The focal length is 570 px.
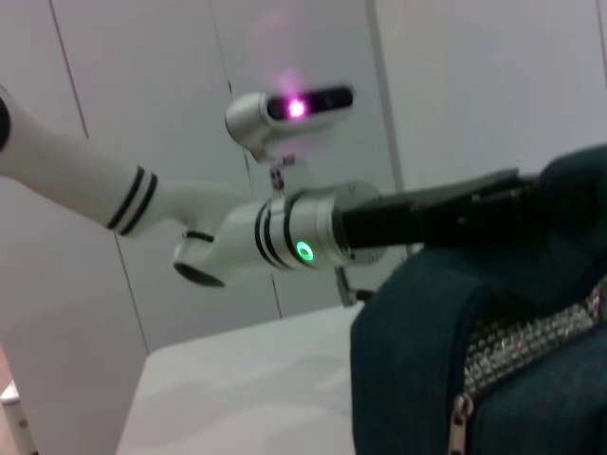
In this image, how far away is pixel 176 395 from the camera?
63.9cm

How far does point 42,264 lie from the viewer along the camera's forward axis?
1.368m

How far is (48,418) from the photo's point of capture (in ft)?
4.778

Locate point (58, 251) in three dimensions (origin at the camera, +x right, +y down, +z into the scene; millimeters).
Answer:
(-592, 53, 1363)

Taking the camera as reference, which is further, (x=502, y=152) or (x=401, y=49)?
(x=401, y=49)

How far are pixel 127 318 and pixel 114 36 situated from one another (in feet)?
2.165

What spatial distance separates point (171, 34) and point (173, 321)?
0.680 m

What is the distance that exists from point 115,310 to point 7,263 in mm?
267

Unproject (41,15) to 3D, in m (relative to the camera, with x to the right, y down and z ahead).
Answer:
(-0.587, -0.468, 1.266)

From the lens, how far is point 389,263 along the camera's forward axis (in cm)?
146.6

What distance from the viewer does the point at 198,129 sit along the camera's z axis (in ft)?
4.419

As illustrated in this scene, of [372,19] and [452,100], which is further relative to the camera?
[372,19]

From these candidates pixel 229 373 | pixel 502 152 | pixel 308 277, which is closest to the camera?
pixel 229 373

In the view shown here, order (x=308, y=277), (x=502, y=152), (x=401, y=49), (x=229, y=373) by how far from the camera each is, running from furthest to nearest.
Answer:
(x=308, y=277)
(x=401, y=49)
(x=502, y=152)
(x=229, y=373)

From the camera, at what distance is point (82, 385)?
1446mm

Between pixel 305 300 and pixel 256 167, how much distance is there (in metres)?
0.356

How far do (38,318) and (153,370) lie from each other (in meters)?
0.816

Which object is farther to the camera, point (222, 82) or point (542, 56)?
point (222, 82)

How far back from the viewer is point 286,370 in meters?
0.651

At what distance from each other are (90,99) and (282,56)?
446 mm

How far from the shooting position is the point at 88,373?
144.1cm

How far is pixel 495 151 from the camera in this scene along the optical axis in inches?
34.55

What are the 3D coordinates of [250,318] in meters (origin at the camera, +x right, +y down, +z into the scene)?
(-0.148, 0.223, 1.438)
